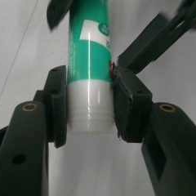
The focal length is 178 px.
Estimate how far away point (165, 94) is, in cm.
15.5
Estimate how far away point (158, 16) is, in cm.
9.5
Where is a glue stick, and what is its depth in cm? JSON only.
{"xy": [89, 61], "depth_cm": 8.1}
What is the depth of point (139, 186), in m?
0.137
